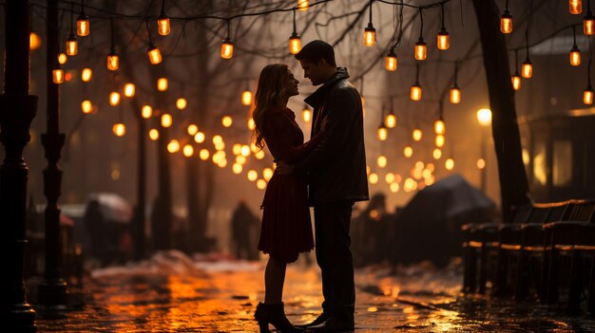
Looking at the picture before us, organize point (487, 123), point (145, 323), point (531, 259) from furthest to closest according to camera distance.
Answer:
point (487, 123)
point (531, 259)
point (145, 323)

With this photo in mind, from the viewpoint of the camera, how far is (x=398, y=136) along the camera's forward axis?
197 ft

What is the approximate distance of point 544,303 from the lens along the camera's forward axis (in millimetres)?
13758

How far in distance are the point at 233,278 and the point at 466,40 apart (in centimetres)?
2574

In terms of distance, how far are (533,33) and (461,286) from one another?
23457 millimetres

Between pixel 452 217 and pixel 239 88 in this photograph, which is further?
pixel 239 88

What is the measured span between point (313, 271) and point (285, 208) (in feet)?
64.2

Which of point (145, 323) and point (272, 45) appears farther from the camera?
point (272, 45)

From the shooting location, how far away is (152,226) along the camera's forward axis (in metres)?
35.5

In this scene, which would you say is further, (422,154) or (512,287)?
(422,154)

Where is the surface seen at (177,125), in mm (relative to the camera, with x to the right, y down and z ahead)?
(-3813, -1296, 43312)

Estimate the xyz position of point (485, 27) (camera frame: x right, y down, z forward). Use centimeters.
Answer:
(245, -181, 1780)

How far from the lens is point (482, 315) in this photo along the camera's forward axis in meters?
11.9

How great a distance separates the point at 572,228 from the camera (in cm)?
1241

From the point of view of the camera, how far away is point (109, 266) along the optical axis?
1284 inches

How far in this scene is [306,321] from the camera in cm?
1141

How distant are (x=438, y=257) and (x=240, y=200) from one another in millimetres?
12765

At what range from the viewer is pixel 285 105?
9.50m

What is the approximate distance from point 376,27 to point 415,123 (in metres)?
2.12

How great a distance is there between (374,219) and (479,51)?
20.2 m

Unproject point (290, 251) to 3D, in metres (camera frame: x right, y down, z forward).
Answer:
(-0.05, 0.58, 9.23)

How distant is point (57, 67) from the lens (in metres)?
15.6

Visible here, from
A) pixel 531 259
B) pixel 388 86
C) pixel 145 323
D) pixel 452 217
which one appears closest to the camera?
pixel 145 323
